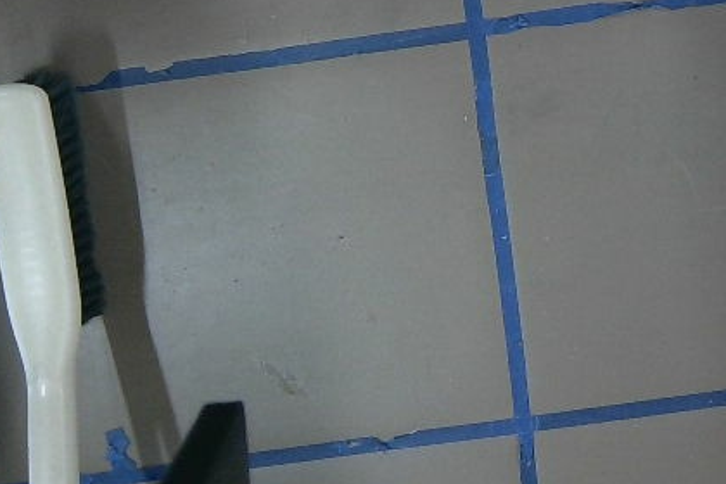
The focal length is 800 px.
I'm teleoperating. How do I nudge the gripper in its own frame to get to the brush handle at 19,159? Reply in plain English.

It's 221 mm to the left, 12 mm up and 255 mm forward.

